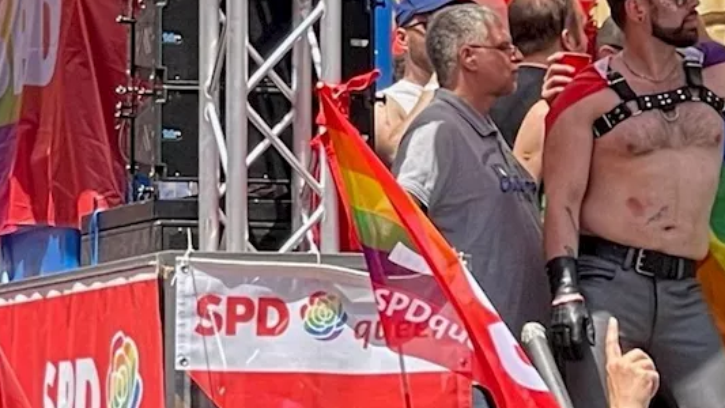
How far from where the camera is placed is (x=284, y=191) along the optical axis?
9.10m

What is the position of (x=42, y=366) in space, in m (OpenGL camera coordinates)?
(-1.06, -0.54, -9.58)

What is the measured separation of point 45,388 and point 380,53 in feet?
12.7

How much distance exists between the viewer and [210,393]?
8.57 m

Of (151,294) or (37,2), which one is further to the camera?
(37,2)

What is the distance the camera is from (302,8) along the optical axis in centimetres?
906

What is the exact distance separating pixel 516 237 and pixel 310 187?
0.66 m

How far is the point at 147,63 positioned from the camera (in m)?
9.55

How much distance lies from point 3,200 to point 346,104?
84.5 inches

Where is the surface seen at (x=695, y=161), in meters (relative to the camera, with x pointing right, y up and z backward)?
(1.04, 0.13, -8.92)

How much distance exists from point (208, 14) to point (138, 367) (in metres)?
1.14

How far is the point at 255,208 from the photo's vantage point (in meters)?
9.05

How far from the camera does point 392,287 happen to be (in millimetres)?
8461

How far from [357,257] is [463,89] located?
0.71 metres

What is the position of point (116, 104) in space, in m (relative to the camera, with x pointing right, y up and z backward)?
(-0.92, 0.37, -10.76)

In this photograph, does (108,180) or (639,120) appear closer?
(639,120)

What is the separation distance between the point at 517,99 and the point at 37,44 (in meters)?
1.83

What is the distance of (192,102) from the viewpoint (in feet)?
31.0

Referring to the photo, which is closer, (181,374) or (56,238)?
(181,374)

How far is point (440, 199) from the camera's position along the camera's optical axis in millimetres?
8917

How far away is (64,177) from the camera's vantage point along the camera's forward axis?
10.5 meters
